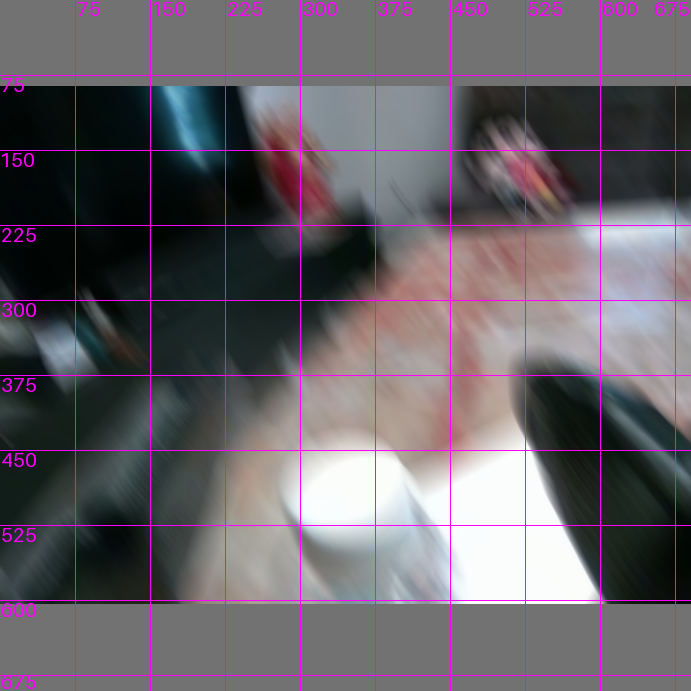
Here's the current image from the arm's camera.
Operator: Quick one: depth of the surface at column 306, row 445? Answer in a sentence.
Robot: The surface at column 306, row 445 sits 32.9 cm from the camera.
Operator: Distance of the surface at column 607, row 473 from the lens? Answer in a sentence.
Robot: The z-distance from the camera to the surface at column 607, row 473 is 6.9 cm.
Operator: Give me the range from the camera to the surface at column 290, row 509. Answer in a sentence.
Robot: Relative to the camera, the surface at column 290, row 509 sits at a depth of 9.5 cm.
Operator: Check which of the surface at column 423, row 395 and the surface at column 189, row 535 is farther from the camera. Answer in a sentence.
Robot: Between the surface at column 423, row 395 and the surface at column 189, row 535, the object deeper in the scene is the surface at column 423, row 395.
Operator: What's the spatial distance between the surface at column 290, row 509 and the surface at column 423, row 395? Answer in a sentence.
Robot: Between the surface at column 290, row 509 and the surface at column 423, row 395, the distance is 27.1 cm.
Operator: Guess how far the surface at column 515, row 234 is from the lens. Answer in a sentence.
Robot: Judging by eye, the surface at column 515, row 234 is 69.8 cm from the camera.
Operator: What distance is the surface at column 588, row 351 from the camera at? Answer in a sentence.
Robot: The distance between the lens and the surface at column 588, row 351 is 37.0 cm.
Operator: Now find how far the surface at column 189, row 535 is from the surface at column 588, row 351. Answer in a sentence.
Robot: The segment joining the surface at column 588, row 351 and the surface at column 189, row 535 has a length of 37.7 cm.
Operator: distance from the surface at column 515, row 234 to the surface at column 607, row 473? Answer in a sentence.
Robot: The surface at column 515, row 234 and the surface at column 607, row 473 sit about 69.5 cm from each other.
